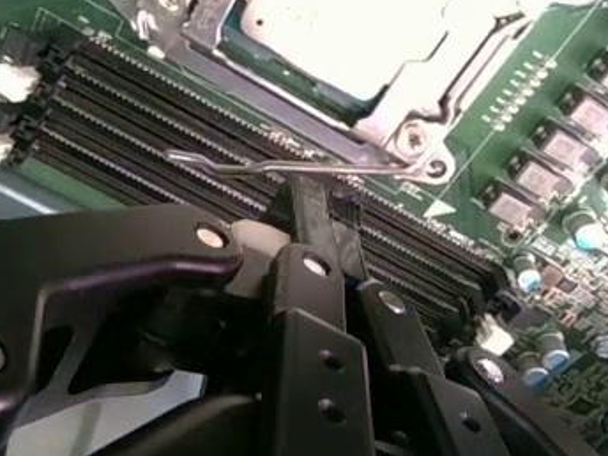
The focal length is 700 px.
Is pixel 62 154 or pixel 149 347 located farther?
pixel 62 154

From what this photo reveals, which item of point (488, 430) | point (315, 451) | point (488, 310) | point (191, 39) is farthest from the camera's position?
point (488, 310)

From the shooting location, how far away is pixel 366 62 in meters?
0.17

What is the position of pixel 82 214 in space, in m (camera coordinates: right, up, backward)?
(-0.032, 0.002, -0.100)

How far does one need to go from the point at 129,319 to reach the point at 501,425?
6.0 centimetres

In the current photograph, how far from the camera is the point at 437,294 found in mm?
211

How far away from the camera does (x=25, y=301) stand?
78 mm

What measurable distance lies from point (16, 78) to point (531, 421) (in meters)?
0.13

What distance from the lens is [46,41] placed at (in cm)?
16.3

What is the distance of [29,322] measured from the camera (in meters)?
0.08

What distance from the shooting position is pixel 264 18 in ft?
0.54

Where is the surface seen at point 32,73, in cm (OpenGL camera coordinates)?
(-6.6, 3.8, -16.7)

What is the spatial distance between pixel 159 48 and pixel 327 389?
0.12 meters

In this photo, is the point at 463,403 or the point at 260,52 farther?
the point at 260,52

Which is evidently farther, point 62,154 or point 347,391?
point 62,154

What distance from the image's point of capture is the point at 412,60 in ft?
0.56

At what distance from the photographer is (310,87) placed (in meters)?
0.18

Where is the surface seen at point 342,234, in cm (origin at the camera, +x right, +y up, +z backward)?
(0.7, -0.1, -14.2)

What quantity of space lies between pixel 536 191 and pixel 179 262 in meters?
0.12

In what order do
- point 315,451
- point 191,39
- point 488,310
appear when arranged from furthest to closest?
point 488,310 → point 191,39 → point 315,451

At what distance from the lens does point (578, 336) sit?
8.78 inches

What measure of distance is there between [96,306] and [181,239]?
0.063ft

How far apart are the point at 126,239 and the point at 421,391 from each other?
0.05 m
